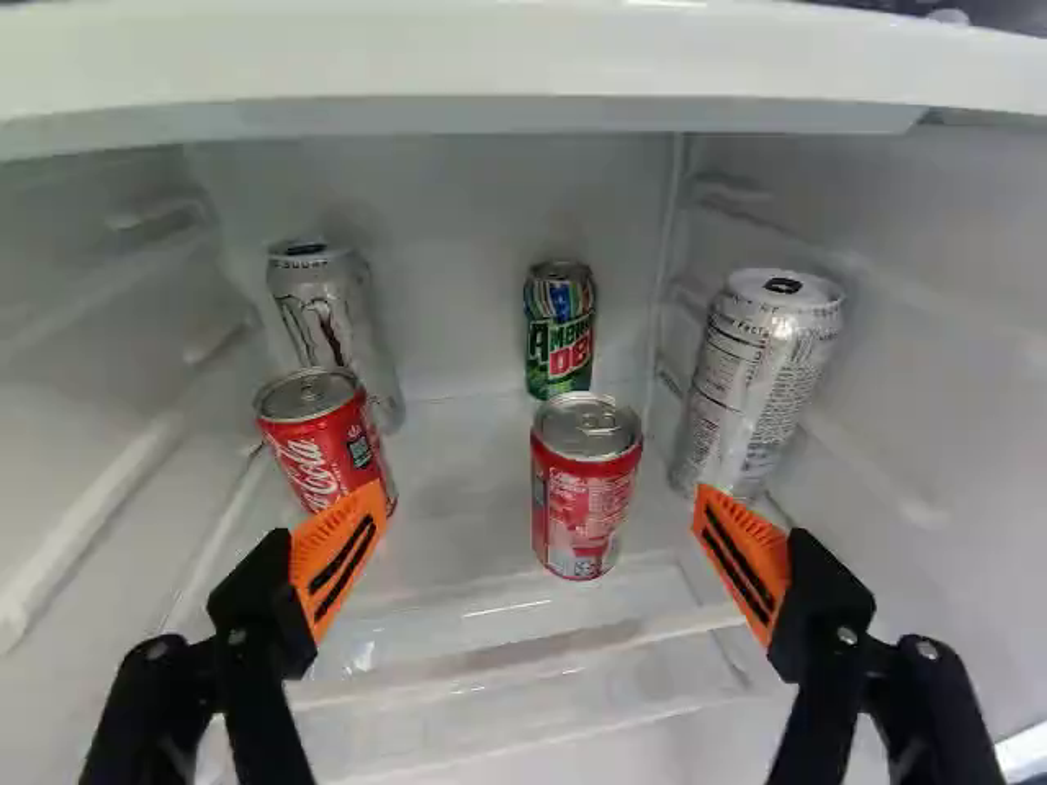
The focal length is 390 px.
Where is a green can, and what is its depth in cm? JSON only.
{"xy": [560, 331], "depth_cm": 33.3}
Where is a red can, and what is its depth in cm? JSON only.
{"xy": [584, 488], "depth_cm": 18.9}
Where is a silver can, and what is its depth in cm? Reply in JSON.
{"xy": [328, 311], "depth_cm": 26.3}
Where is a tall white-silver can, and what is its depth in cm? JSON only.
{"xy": [758, 380], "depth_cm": 20.4}
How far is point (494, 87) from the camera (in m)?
0.074
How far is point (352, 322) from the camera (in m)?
0.277
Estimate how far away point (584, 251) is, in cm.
35.7
